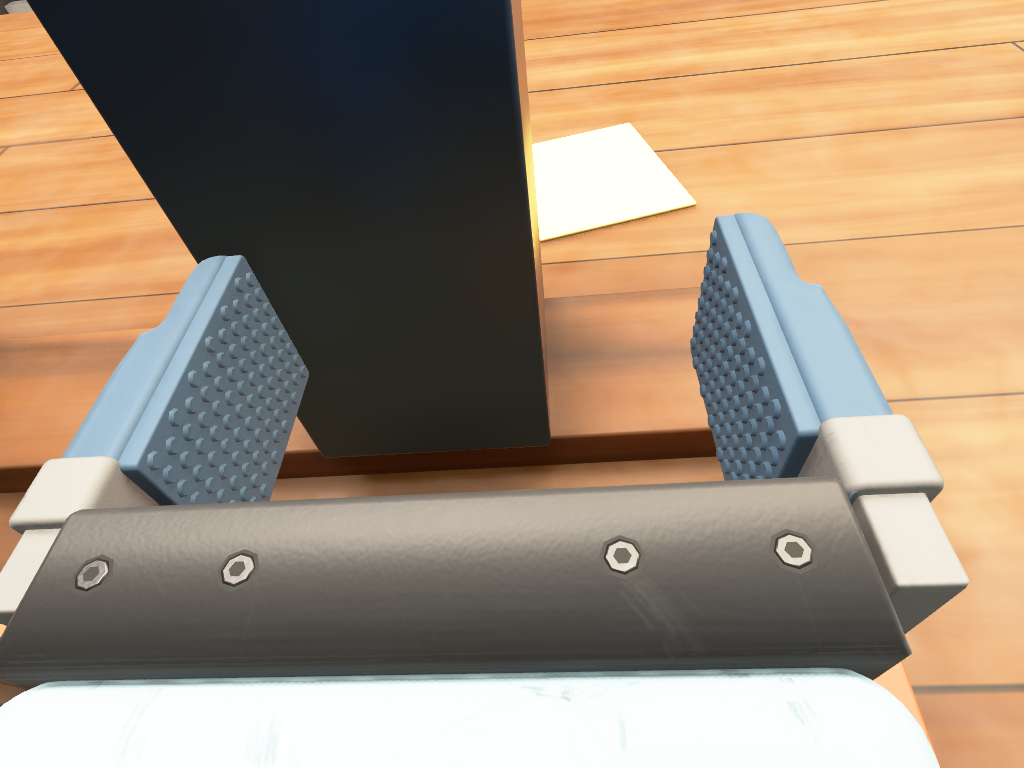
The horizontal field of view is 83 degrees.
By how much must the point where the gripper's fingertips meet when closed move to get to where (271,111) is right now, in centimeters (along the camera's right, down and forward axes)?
(-5.0, -4.6, 0.6)

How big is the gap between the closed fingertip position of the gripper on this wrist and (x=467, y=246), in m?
0.042

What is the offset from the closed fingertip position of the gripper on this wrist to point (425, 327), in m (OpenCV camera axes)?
(-0.022, -0.001, 0.060)

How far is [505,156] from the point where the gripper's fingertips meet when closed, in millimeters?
42

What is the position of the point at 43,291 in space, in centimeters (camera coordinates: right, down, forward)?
(-31.9, -6.3, 39.3)

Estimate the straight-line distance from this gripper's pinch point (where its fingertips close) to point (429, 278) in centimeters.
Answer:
5.0

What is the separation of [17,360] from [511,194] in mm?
318

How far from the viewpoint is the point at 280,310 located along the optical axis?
18.5 centimetres

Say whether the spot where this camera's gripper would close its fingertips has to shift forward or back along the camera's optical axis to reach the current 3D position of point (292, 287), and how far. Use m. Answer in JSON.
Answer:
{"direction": "forward", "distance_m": 0.047}

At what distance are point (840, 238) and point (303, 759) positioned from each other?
38.2cm

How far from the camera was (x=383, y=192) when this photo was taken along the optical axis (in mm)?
152

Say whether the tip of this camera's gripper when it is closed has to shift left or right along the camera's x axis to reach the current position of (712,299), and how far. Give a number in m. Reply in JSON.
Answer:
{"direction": "right", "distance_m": 0.046}

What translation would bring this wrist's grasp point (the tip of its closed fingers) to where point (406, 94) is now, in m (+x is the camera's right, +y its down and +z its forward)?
(-0.018, -0.049, 0.003)

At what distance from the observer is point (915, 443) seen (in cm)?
7.3

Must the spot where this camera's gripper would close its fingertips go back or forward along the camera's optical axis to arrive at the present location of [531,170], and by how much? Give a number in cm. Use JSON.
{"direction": "forward", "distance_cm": 7.1}

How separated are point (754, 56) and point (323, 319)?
1.650ft

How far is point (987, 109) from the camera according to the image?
418 millimetres

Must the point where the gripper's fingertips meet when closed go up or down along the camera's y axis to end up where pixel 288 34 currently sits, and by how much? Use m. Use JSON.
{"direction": "up", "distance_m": 0.057}

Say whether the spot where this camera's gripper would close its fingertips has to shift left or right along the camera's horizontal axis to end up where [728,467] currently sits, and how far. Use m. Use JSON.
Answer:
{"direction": "right", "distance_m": 0.048}

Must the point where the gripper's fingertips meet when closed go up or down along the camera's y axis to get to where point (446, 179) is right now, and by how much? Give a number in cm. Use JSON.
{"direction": "up", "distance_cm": 3.5}
